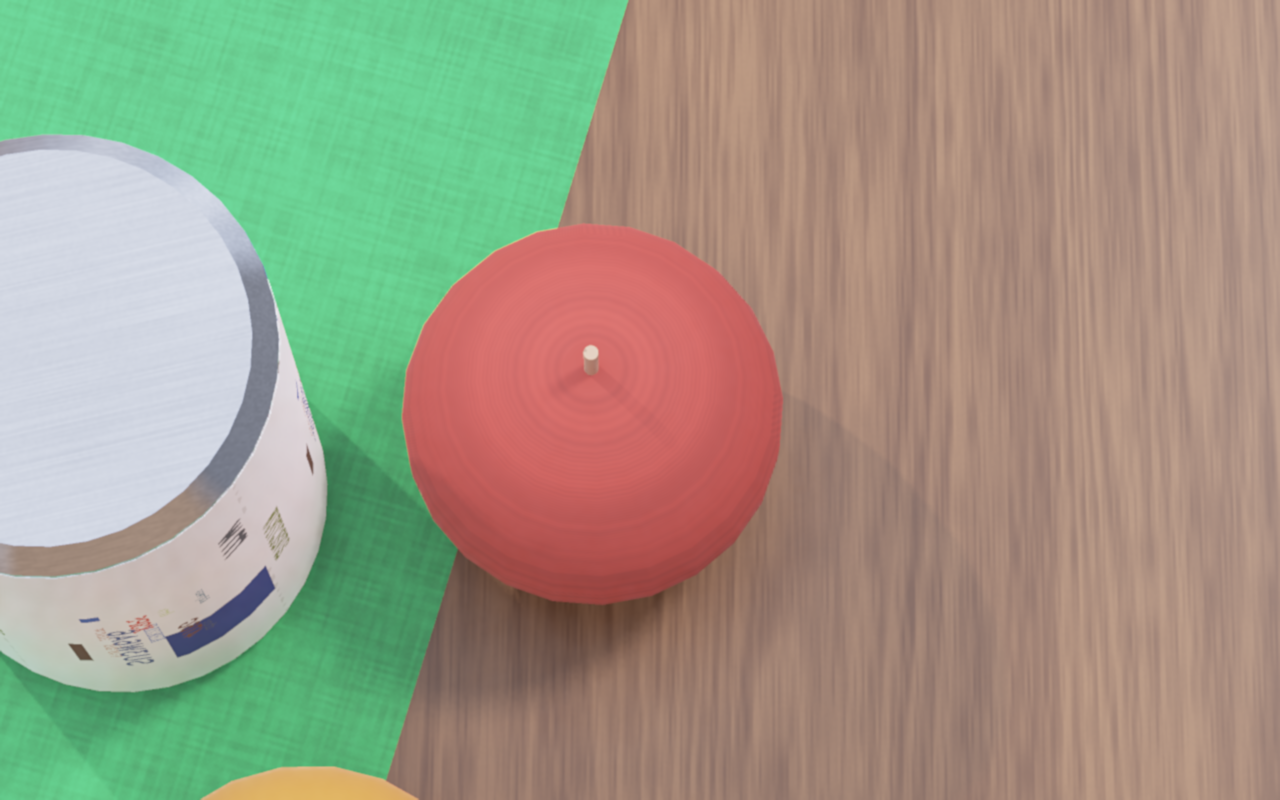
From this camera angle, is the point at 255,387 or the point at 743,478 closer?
the point at 255,387

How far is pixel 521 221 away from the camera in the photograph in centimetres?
72.7

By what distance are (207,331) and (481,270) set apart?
0.08 m

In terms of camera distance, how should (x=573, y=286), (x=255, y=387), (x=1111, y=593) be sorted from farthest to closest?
(x=1111, y=593) > (x=573, y=286) > (x=255, y=387)

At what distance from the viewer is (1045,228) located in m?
0.73

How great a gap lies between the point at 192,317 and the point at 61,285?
0.02 metres

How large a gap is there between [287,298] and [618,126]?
0.07 metres

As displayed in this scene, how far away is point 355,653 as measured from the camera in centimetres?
70.6

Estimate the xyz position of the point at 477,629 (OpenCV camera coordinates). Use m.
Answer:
(-0.030, 0.043, 0.707)

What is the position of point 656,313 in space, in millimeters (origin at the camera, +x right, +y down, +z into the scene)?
(3, -15, 659)

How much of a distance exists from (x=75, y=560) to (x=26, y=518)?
0.40 inches

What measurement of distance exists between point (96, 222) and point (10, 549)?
55 millimetres

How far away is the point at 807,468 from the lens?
715 millimetres

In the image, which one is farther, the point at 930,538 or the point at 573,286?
the point at 930,538

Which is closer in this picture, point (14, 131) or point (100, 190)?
point (100, 190)

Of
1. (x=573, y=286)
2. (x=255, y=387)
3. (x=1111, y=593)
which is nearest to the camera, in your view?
(x=255, y=387)

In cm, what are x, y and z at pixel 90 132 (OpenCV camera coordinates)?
(-10.6, -5.2, 73.1)

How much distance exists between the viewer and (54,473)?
601 millimetres

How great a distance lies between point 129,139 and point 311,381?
0.198ft

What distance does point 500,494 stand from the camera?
658 mm

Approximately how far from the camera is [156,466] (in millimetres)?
601

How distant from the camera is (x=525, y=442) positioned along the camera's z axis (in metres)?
0.65

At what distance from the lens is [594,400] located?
653mm
